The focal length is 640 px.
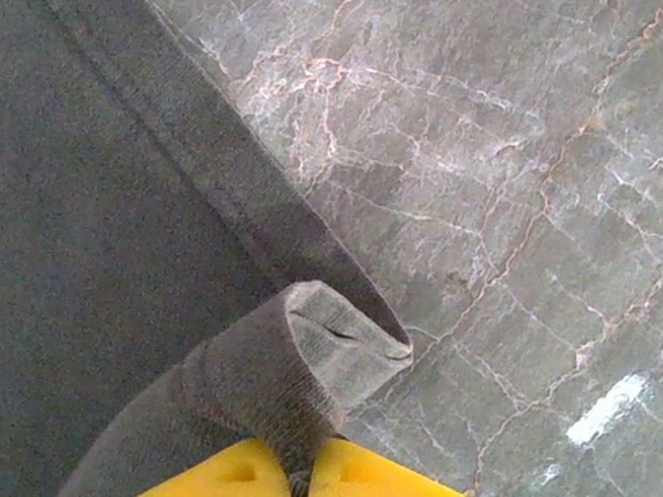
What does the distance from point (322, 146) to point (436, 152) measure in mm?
31

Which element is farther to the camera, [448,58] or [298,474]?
[448,58]

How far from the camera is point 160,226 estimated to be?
17.5 cm

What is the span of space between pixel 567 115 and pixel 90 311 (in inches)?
5.56

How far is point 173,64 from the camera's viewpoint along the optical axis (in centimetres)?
17.2

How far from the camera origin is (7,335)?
0.179 m

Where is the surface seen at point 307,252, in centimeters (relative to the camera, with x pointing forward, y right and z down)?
(17.4, -0.7, 0.1)

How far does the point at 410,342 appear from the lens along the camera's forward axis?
0.578ft

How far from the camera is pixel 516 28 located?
17.0 centimetres

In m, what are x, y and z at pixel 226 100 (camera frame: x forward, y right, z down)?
(0.173, -0.029, -0.040)

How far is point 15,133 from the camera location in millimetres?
175

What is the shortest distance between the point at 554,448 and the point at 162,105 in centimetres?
14.3

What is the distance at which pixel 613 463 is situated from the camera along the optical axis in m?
0.178

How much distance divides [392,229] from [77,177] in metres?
0.089

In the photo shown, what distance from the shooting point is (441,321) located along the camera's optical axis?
17.6 cm

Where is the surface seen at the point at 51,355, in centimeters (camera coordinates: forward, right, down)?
(17.9, -8.0, 3.0)

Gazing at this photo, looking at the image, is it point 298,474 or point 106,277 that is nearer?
point 298,474

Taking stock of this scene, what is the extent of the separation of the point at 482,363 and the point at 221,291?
0.244ft

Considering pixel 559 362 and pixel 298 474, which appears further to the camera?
pixel 559 362

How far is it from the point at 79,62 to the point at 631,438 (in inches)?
7.23

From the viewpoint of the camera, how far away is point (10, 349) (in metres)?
0.179
